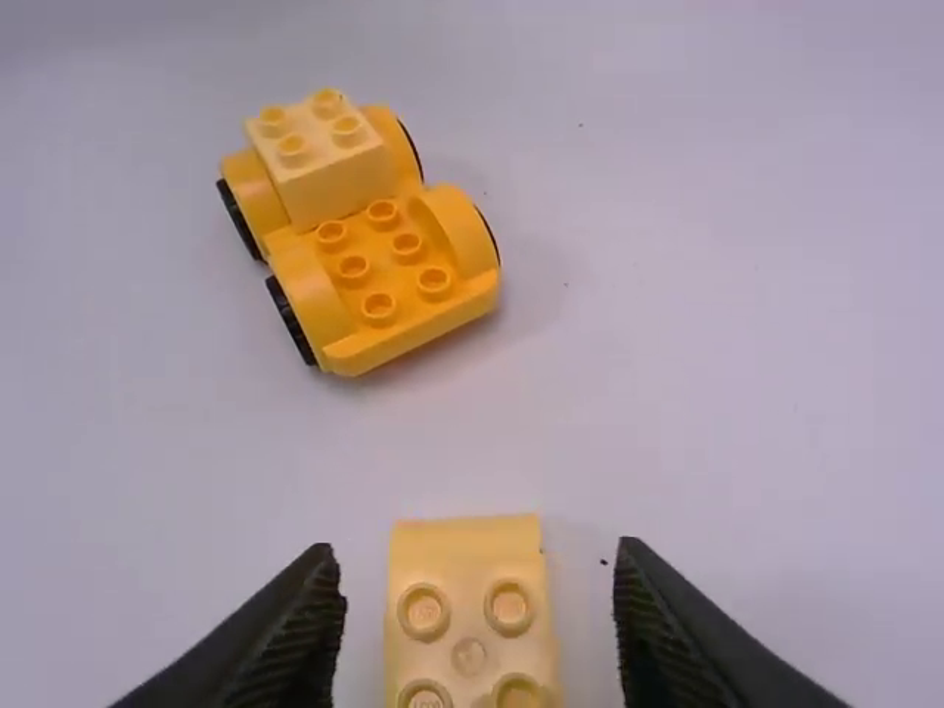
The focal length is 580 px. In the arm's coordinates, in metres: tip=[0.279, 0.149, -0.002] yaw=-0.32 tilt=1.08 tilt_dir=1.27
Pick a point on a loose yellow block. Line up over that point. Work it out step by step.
Loose yellow block: pixel (469, 570)
Spot straight below the gripper: (480, 595)
Gap right in the image ≈ -0.003 m
Gap up in the image ≈ 0.004 m
Image right, in the arm's axes = (cos(yaw), sin(yaw)) = (cos(-0.32), sin(-0.32)) = (0.949, -0.315)
Image up, in the arm's axes = (-sin(yaw), cos(yaw)) = (0.315, 0.949)
Move = gap right * image right + gap up * image up = -0.003 * (0.949, -0.315) + 0.004 * (0.315, 0.949) = (-0.002, 0.005) m
New position = tip + move = (0.279, 0.149) + (-0.002, 0.005) = (0.277, 0.154) m
Length of the move = sqrt((-0.002)^2 + 0.005^2) = 0.005 m
Lined up before the move (within 0.02 m)? 0.005 < 0.02, so yes
